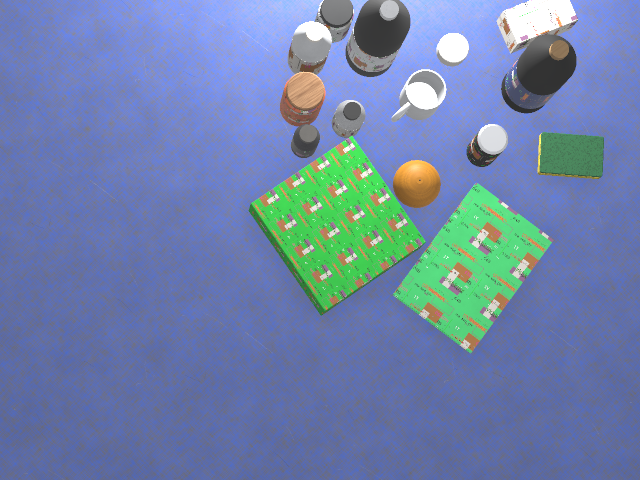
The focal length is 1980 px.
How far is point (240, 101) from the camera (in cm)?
349.9
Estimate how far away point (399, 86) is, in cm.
352.6
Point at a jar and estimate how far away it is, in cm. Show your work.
Pixel: (302, 99)
Endpoints: (283, 92), (321, 106)
Apparent span = √((321 - 283)² + (106 - 92)²) = 40 px
Real span ≈ 6.8 cm
Depth = focal length · real span / apparent span = 1980 · 6.8 / 40 = 336.6 cm
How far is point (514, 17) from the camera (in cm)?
348.0
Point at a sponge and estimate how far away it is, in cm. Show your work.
Pixel: (570, 155)
Endpoints: (538, 153), (602, 158)
Apparent span = √((602 - 538)² + (158 - 153)²) = 64 px
Real span ≈ 11.6 cm
Depth = focal length · real span / apparent span = 1980 · 11.6 / 64 = 358.9 cm
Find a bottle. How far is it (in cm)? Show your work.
Pixel: (305, 141)
Endpoints: (293, 136), (317, 145)
Apparent span = √((317 - 293)² + (145 - 136)²) = 26 px
Real span ≈ 4.5 cm
Depth = focal length · real span / apparent span = 1980 · 4.5 / 26 = 342.7 cm
